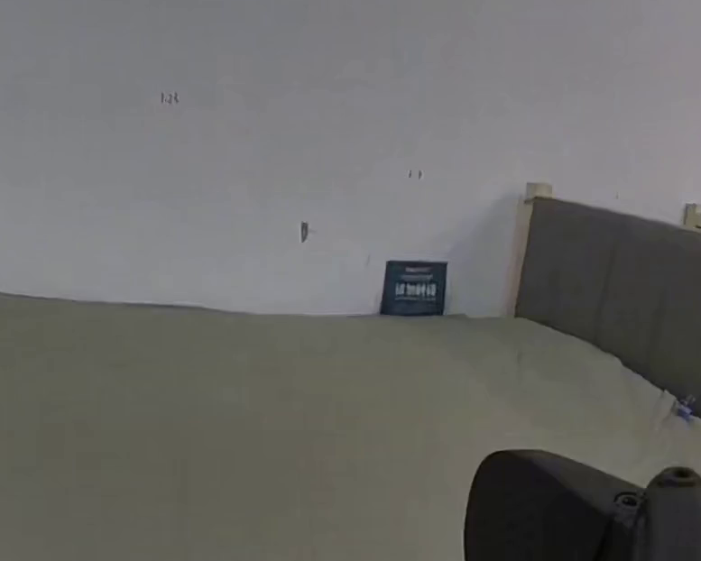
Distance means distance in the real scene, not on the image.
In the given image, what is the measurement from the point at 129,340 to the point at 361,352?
1.447 feet

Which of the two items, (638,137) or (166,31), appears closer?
(166,31)

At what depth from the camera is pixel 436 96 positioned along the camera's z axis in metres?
1.237

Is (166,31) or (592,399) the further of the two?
(166,31)

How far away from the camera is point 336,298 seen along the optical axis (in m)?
1.289

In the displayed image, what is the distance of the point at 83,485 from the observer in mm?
479

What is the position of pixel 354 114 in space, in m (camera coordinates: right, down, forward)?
(0.019, -0.386, 1.183)

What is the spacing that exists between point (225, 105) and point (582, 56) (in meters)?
1.052

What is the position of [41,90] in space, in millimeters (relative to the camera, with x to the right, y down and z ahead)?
(-675, -421, 938)

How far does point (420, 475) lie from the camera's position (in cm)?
63.4

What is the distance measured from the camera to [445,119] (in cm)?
126.0

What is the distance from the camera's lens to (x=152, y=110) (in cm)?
103.2

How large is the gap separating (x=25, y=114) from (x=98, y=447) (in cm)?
82.1

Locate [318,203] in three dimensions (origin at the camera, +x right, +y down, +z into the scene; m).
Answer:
(-0.073, -0.181, 1.211)

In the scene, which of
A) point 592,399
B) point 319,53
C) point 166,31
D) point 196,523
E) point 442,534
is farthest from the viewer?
point 319,53

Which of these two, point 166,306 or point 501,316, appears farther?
point 501,316

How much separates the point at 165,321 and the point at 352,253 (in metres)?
0.487

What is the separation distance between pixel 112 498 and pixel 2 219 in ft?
2.755

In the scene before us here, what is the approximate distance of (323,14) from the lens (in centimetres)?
109.8

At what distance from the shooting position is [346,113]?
117.6cm

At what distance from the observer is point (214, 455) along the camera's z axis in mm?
601

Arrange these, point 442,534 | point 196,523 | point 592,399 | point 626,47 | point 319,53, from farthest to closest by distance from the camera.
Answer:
point 626,47 → point 319,53 → point 592,399 → point 442,534 → point 196,523

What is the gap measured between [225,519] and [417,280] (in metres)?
0.940
